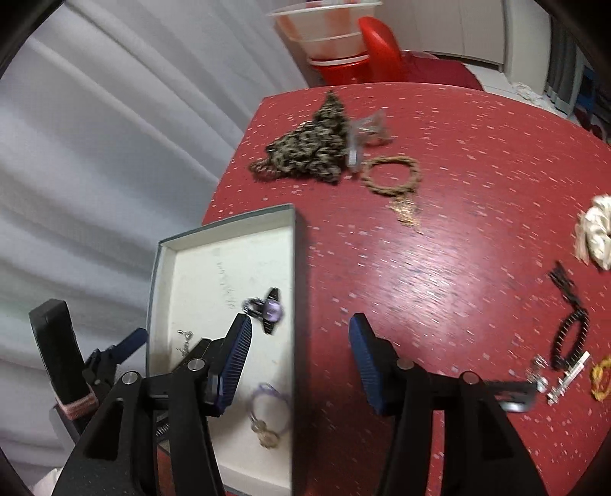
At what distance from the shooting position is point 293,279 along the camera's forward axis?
18.7 centimetres

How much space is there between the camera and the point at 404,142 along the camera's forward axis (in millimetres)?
218

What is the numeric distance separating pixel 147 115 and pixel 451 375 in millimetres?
588

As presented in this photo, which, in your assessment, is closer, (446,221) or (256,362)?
(446,221)

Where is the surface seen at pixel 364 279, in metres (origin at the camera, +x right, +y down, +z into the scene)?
(0.056, 0.016, 0.196)

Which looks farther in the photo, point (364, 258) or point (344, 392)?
point (364, 258)

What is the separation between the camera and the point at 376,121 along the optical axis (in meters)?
0.212

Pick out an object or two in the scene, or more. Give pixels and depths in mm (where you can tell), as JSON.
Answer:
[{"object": "silver hairpin", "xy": [565, 376]}, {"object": "clear clip", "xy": [367, 130]}, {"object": "black beaded band", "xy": [571, 321]}, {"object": "braided brown bracelet", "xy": [393, 174]}, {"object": "leopard scrunchie", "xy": [313, 149], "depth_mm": 225}, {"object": "cream scrunchie", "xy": [596, 237]}]

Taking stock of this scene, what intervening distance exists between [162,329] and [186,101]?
1.523 feet

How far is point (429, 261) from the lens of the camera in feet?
0.577

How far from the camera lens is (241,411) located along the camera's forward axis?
0.198 meters

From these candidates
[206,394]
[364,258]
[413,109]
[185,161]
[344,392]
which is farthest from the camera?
[185,161]

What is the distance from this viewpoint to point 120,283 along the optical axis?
380 millimetres

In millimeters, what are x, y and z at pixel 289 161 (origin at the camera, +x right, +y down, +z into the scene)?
(-10, -111, 245)

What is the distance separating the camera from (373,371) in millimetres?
78

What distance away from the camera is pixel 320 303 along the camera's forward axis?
206 millimetres

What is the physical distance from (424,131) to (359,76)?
86.4cm

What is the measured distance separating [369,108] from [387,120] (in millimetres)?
39
